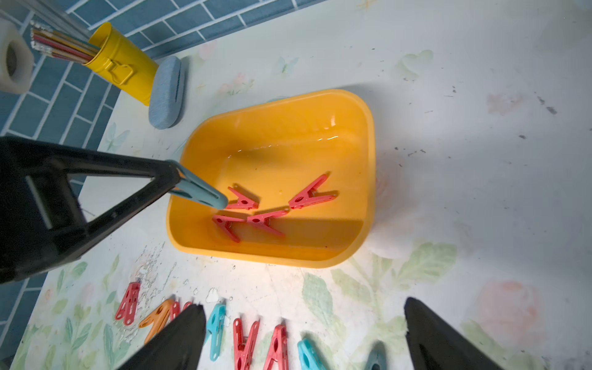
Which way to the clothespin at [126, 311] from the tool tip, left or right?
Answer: Left.
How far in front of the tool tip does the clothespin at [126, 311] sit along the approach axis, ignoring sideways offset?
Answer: 0.145 m.
